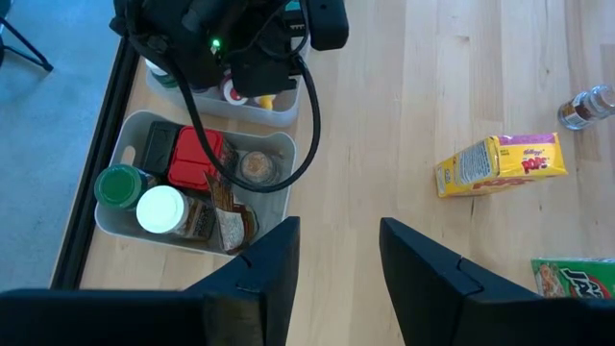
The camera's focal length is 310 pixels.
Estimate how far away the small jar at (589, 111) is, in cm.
39.0
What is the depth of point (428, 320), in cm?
7.1
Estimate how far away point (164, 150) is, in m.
0.33
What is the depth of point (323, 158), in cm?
41.4
